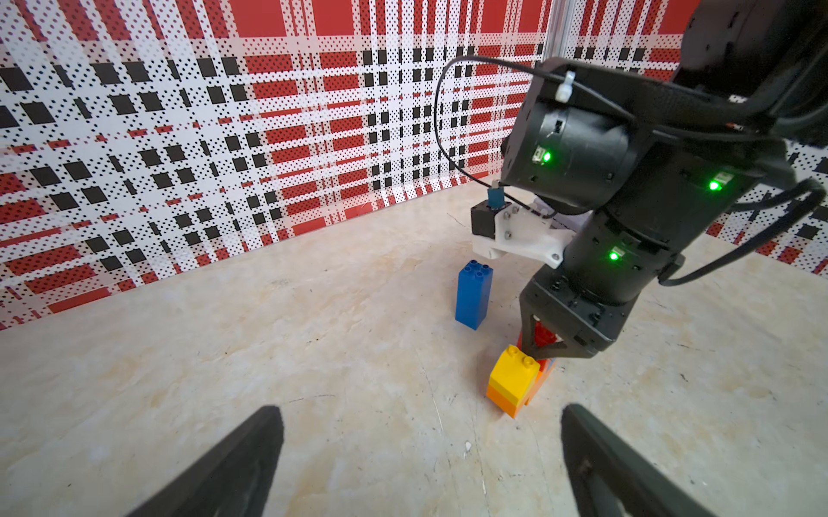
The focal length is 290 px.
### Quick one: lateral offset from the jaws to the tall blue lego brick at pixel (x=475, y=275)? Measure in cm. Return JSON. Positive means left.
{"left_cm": -6.8}

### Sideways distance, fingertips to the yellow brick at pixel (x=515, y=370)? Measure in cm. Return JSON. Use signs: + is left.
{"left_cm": -9.0}

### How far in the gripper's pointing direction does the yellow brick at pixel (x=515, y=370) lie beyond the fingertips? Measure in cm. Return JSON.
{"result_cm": 13.2}

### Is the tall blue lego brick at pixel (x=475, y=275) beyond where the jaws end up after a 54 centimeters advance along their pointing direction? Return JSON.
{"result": false}

